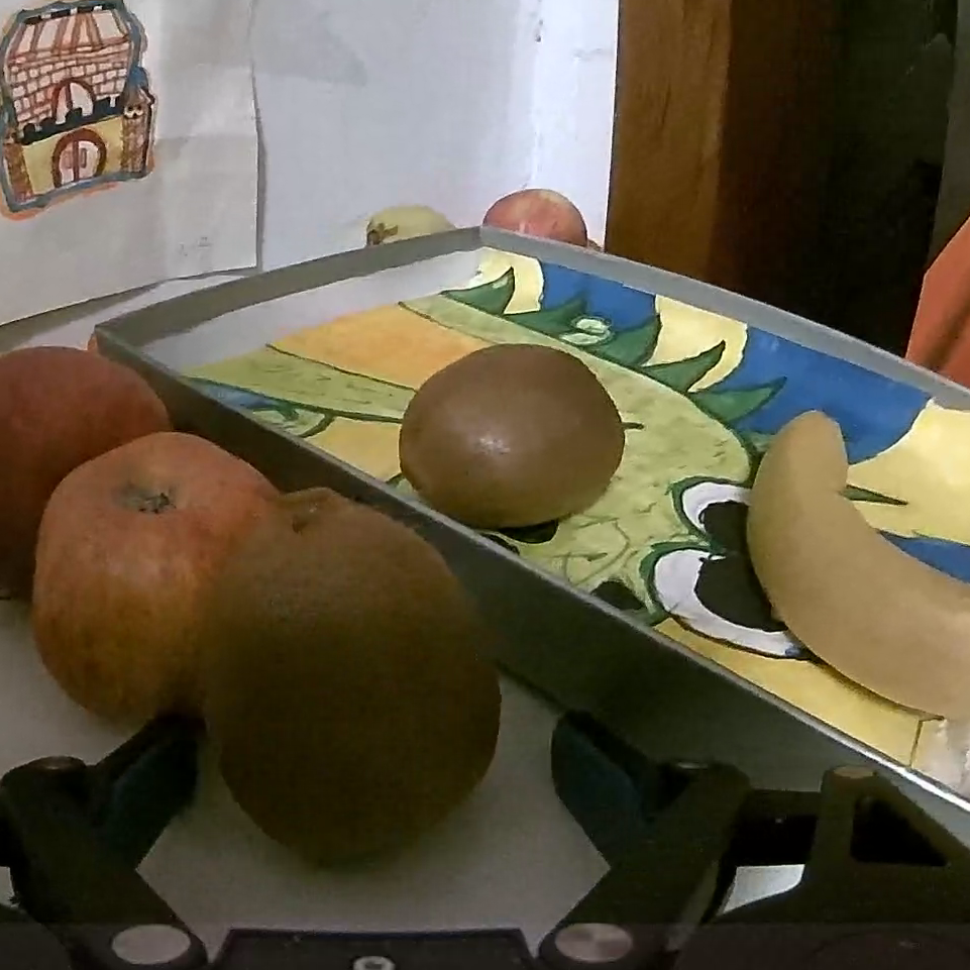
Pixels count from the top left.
If the red apple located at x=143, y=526 were nudged away from the picture's centre line, which way would it travel, left or right?
1. right
2. left
2.
If the brown kiwi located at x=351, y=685 and the red apple exchange spots in this image, where does the brown kiwi sit relative to the red apple, right or left?
1. left
2. right
1.
Would a gripper moving from the banana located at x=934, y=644 to the brown kiwi need to go rightward in the frame?
1. yes
2. no
2.
Say the banana is blown rightward. Does it drift toward the edge or the middle of the image?
1. the middle
2. the edge
2.
